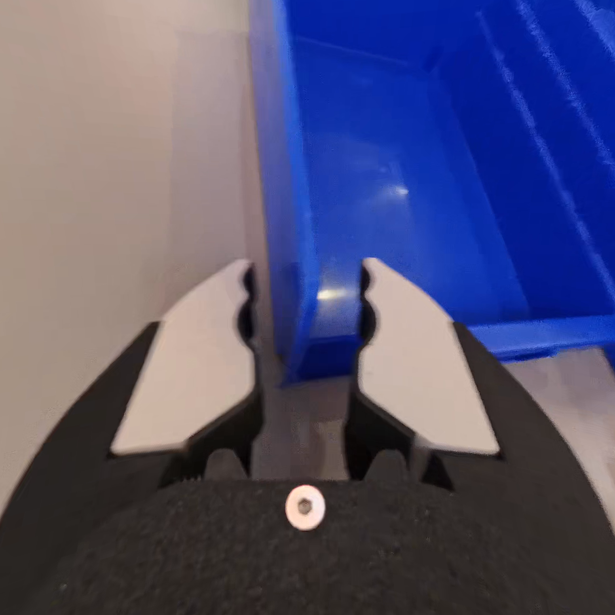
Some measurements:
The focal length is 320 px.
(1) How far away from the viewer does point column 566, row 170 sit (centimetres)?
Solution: About 19.9 cm from the camera.
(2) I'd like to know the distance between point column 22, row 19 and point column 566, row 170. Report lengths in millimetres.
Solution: My estimate is 362 mm.
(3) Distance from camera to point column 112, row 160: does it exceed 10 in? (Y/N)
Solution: N
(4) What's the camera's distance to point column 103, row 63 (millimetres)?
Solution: Maybe 198 mm.
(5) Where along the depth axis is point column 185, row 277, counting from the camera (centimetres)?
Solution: Approximately 17.1 cm.
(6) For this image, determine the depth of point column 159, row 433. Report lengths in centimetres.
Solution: Looks like 6.6 cm.
